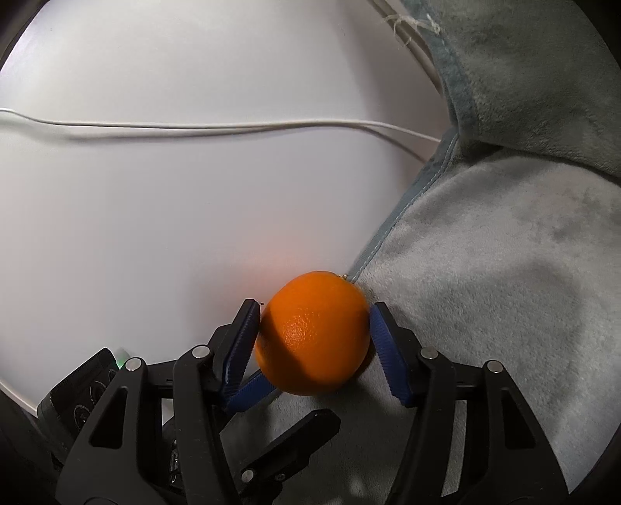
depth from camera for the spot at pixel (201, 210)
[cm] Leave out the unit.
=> 10.6
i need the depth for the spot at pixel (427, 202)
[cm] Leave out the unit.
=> 12.8
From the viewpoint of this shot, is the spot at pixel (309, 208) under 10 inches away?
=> Yep
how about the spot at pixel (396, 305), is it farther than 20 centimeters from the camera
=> Nope
